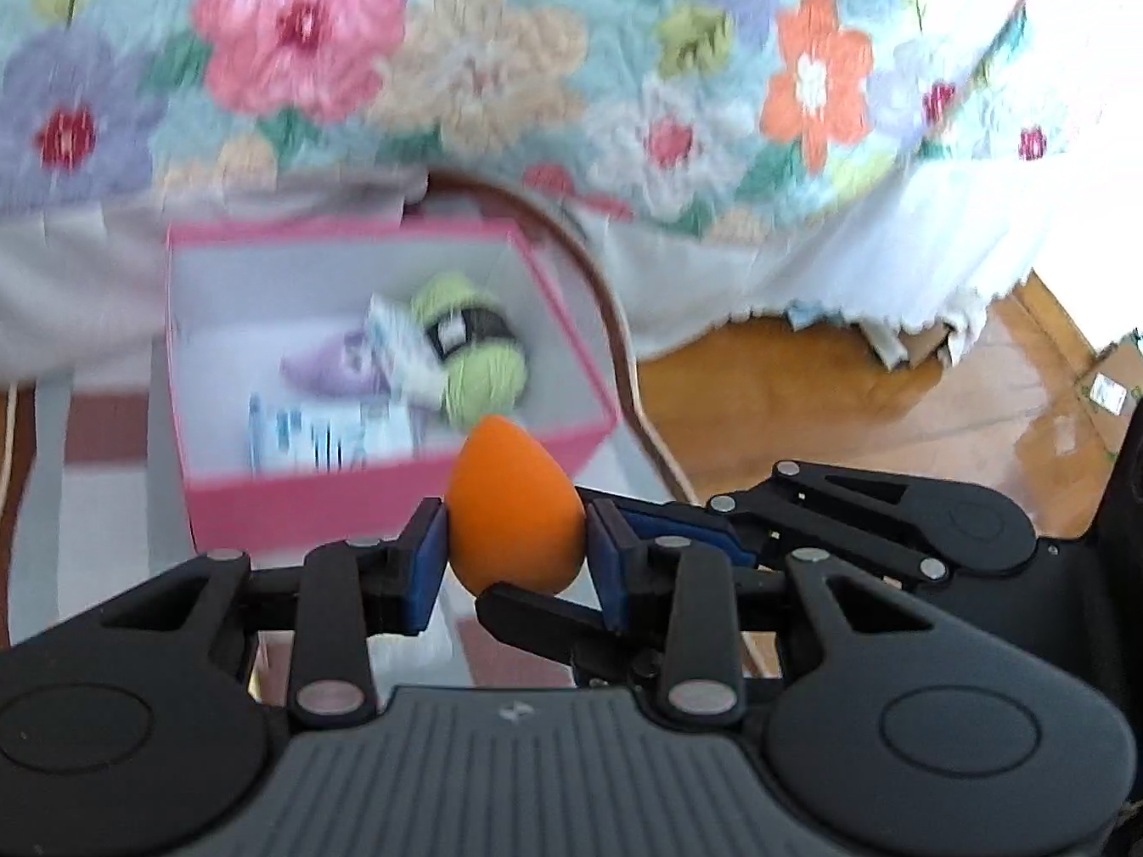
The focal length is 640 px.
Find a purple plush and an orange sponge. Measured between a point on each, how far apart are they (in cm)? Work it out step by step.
Purple plush: at (338, 369), depth ≈ 46.6 cm
Orange sponge: at (517, 522), depth ≈ 14.6 cm
Gap across the image ≈ 13.6 cm
Depth gap = 46.6 − 14.6 = 32.0 cm
Total distance = √(gap across the image² + depth gap²) = √(13.6² + 32.0²) = 34.8 cm
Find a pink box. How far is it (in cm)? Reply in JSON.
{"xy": [253, 292], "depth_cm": 47.1}
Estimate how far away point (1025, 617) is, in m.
0.111
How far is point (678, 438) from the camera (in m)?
0.612
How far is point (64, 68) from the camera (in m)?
0.290
